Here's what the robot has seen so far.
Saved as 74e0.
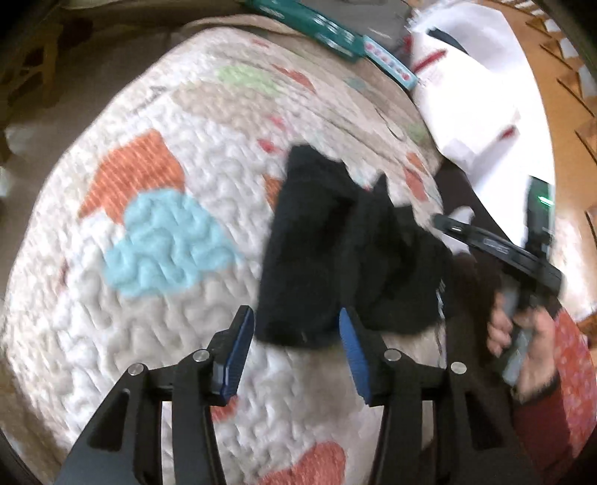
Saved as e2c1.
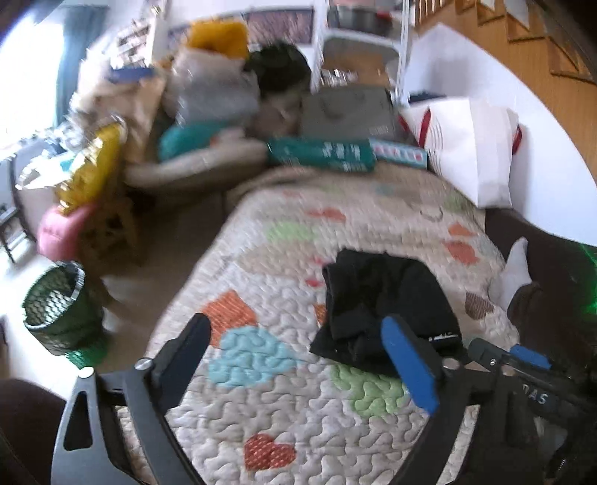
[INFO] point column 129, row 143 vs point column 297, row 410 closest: Point column 297, row 410
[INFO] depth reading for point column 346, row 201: 56.4 cm
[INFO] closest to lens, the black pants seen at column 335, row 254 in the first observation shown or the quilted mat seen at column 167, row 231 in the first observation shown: The quilted mat
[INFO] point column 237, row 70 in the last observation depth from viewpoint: 71.7 cm
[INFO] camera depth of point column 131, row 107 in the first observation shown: 15.8 cm
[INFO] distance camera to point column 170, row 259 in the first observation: 13.9 cm
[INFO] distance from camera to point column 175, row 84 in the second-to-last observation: 18.5 cm
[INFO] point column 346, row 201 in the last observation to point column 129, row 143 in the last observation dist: 76.9 cm
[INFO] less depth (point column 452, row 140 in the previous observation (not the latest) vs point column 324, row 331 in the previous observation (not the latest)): Point column 324, row 331 in the previous observation (not the latest)
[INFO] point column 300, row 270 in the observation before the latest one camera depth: 17.1 cm
